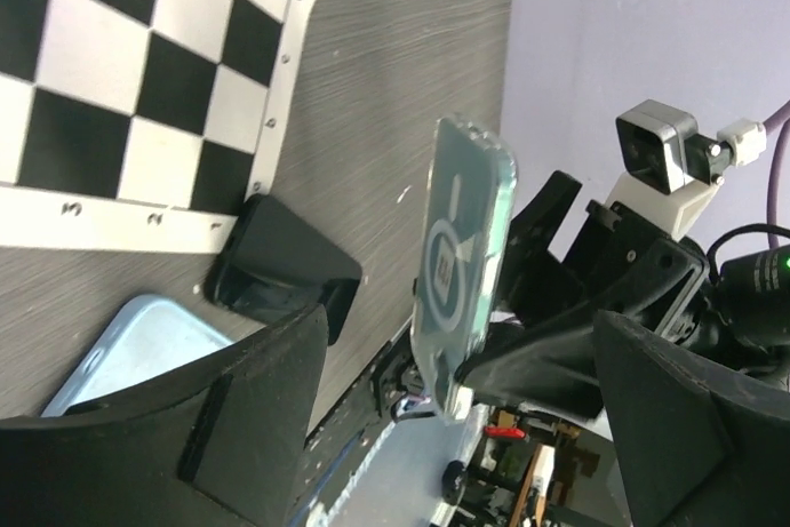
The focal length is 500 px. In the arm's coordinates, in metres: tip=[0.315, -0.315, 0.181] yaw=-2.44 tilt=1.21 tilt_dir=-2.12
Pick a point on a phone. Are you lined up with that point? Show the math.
Phone: at (475, 166)
Spot straight below the gripper: (85, 217)
Gap right in the picture ≈ 0.071 m
Gap up in the picture ≈ 0.017 m
Picture right, in the arm's axes = (cos(yaw), sin(yaw)) = (cos(-2.44), sin(-2.44)) = (-0.764, -0.645)
Picture up, in the arm's axes = (-sin(yaw), cos(yaw)) = (0.645, -0.764)
Move = gap right × picture right + gap up × picture up = 0.071 × (-0.764, -0.645) + 0.017 × (0.645, -0.764) = (-0.043, -0.059) m
Goal = tip + move = (0.315, -0.315) + (-0.043, -0.059) = (0.272, -0.374) m
Length of the move = √((-0.043)² + (-0.059)²) = 0.073 m
Lined up (within 0.02 m)? 0.073 ≥ 0.02, so no
